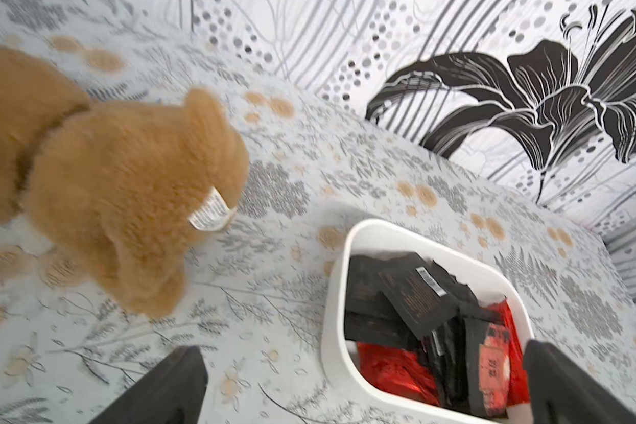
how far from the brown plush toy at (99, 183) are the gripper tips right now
about 213 millimetres
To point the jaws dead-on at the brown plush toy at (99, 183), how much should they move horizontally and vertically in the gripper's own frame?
167 millimetres left, 23 millimetres down
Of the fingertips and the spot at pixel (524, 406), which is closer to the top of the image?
the fingertips
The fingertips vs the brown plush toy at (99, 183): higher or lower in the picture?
lower
